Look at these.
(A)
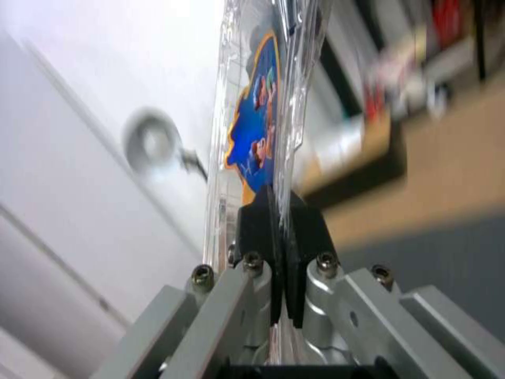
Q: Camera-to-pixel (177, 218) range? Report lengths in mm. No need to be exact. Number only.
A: 1318
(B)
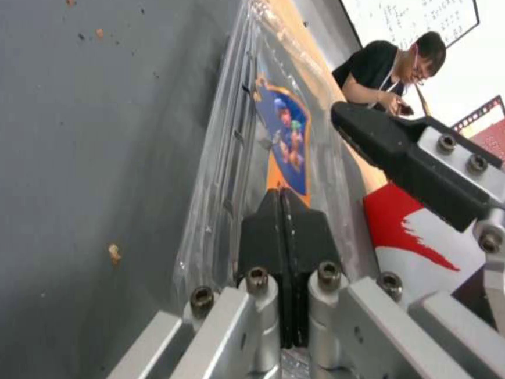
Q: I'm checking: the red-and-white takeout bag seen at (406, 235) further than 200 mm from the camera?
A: Yes.
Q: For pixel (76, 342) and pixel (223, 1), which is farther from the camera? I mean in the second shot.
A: pixel (223, 1)
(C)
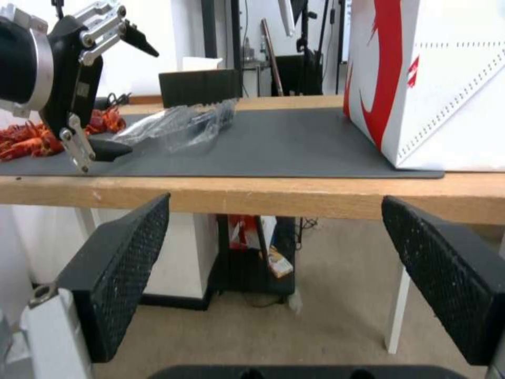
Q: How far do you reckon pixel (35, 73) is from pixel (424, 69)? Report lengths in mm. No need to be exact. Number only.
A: 374
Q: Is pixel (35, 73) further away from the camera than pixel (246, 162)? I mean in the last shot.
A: No.
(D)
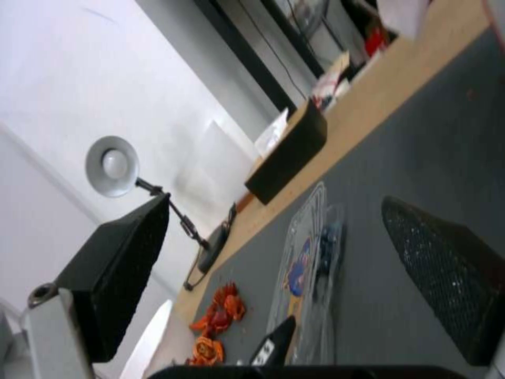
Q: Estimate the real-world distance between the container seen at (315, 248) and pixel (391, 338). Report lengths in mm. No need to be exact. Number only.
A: 158
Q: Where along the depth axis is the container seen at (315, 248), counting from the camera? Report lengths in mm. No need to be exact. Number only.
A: 388
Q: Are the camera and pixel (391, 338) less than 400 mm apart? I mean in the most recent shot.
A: Yes.
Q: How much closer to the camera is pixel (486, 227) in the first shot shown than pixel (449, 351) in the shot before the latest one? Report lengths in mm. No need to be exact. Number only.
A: 673
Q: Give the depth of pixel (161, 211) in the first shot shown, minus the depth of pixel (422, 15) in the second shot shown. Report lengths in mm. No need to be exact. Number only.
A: -1186
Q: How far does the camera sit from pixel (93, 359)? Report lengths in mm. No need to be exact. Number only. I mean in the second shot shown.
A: 84
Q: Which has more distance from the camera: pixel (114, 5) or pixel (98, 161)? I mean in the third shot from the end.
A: pixel (114, 5)
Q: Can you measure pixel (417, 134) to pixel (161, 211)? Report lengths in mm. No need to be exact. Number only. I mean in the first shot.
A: 1124
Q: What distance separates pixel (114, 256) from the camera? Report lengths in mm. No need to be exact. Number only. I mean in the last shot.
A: 79
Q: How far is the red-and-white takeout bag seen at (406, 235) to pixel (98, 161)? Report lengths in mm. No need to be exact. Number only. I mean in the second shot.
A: 367
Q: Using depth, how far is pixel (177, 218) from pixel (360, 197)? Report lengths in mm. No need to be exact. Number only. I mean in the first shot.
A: 996
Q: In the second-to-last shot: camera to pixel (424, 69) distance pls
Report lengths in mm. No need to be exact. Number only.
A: 250
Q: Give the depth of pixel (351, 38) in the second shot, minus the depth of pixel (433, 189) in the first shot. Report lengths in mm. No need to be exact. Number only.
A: 2384
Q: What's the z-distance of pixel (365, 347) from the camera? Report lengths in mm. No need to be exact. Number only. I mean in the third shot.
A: 1048
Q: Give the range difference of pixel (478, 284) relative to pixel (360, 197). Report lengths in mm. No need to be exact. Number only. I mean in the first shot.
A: -242
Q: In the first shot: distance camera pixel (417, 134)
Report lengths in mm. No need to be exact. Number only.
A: 527
